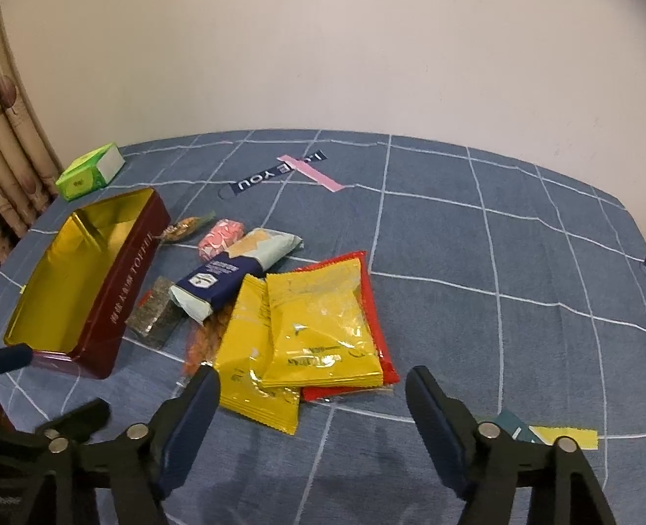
Question: Tell me whether the pink wrapped block at 218,237 is closer to the camera than the dark speckled block at 152,317. Reply YES or NO.
Answer: NO

Question: What depth would a depth sensor at the camera report for the pale blue cracker pack at 235,275?
Answer: 0.239 meters

Question: Which is nearer in depth, the red pouch at 379,347 or the green tissue pack at 89,170?
Answer: The red pouch

Question: Which object has the greater depth, the surface at 184,419 or the surface at 185,266?
Answer: The surface at 185,266

Question: What's the distance from my viewpoint to the surface at 376,504?
Answer: 0.145 meters

Question: What depth does the camera see the surface at 529,346 at?
Answer: 0.207 meters

